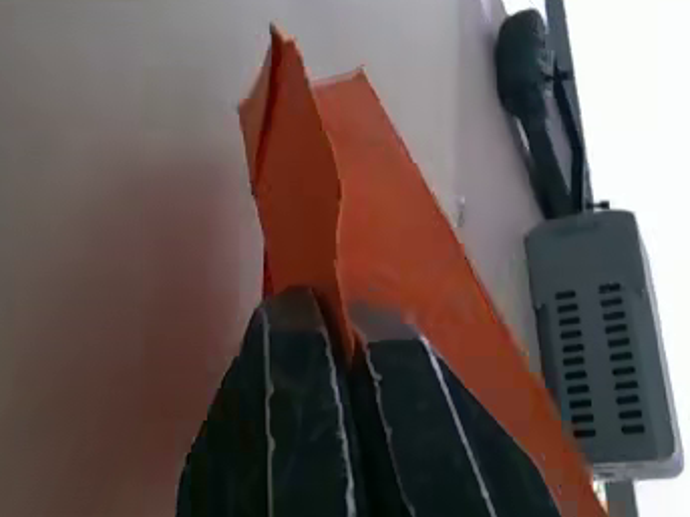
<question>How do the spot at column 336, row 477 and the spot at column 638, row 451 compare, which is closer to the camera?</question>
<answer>The spot at column 336, row 477.</answer>
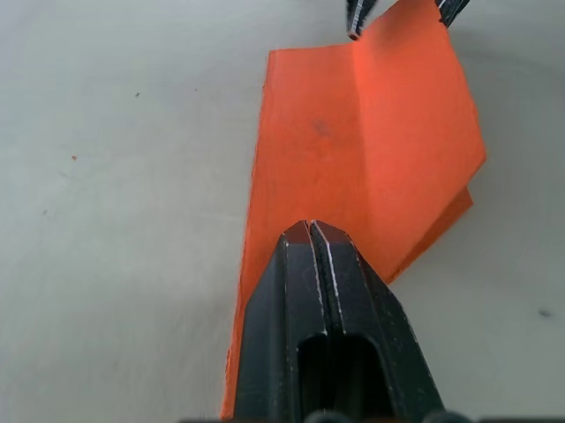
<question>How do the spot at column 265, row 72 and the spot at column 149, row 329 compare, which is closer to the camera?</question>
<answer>The spot at column 149, row 329.</answer>
